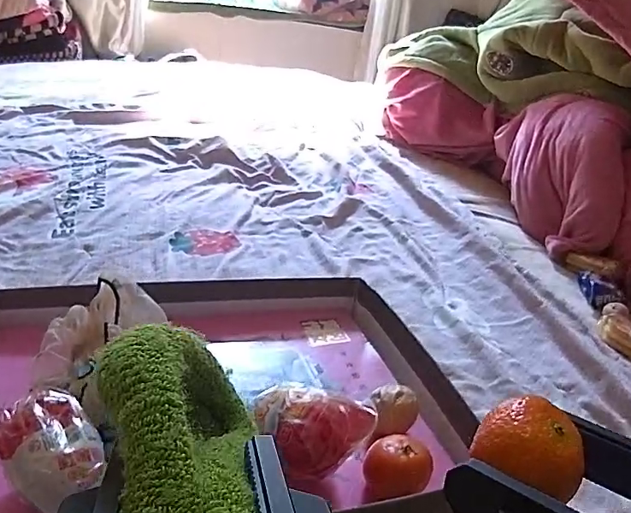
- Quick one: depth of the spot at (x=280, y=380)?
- Roughly 35.1cm
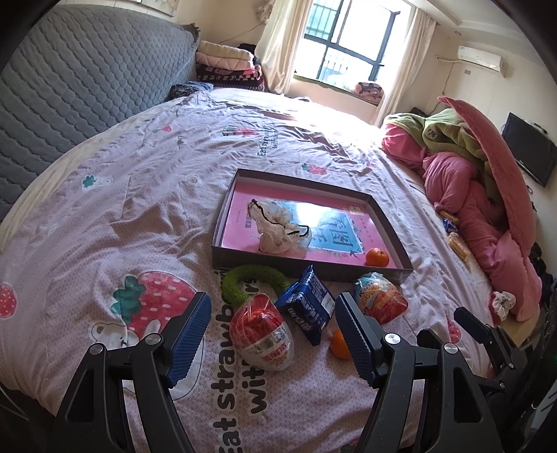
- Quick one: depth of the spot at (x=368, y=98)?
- Roughly 232.8cm
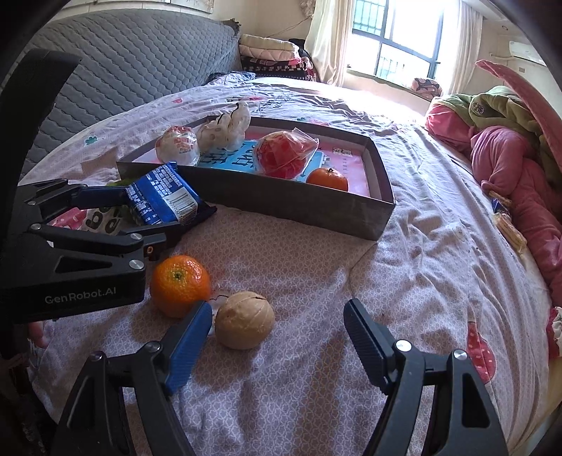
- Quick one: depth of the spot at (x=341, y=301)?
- Roughly 13.1cm
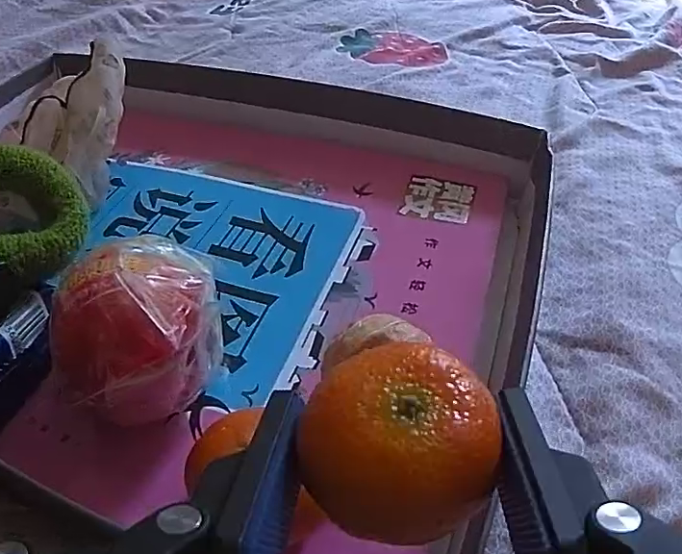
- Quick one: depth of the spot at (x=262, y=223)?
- Roughly 24.8cm
